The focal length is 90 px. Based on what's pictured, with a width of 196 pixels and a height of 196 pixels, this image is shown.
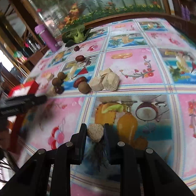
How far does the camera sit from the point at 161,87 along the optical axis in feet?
0.427

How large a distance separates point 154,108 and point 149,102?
0.011m

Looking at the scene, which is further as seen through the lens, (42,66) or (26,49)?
(26,49)

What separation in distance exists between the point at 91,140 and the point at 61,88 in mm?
145

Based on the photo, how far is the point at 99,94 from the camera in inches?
6.61

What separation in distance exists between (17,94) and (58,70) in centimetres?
27.5

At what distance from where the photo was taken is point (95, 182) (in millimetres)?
83

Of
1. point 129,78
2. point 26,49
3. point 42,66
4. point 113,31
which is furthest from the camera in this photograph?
point 26,49

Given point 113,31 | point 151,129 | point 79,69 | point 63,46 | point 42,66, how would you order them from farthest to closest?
point 63,46
point 42,66
point 113,31
point 79,69
point 151,129

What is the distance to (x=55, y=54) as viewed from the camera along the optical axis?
450 millimetres

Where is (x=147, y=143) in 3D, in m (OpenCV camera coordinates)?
(0.062, 0.056, 0.095)

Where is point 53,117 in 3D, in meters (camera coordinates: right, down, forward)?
(-0.091, 0.040, 0.175)

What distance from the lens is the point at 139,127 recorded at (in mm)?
111

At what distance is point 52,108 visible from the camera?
0.192m

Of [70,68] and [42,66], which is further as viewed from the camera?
[42,66]

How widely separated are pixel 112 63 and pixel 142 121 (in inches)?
5.84

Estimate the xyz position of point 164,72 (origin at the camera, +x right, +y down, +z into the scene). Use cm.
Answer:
(12.8, -5.0, 14.3)

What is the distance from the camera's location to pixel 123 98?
146mm

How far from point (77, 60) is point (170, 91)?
0.822 feet

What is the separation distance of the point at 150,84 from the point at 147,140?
3.60 inches

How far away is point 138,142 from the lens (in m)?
0.101

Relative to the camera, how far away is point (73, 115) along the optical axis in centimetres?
16.0

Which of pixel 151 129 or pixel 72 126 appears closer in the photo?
pixel 151 129
